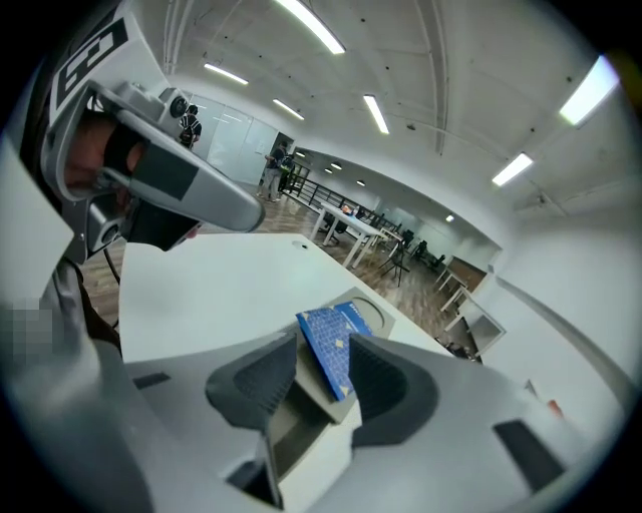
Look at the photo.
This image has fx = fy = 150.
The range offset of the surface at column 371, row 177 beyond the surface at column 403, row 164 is 1.35 m.
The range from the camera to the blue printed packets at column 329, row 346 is 0.15 m.
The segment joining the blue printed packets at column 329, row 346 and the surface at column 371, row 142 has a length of 5.10 m.
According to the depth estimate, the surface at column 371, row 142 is 3.61 m from the camera.
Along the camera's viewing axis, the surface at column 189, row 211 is 0.06 m out.
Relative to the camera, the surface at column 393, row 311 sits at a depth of 0.45 m.
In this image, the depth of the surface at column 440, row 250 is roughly 4.76 m.
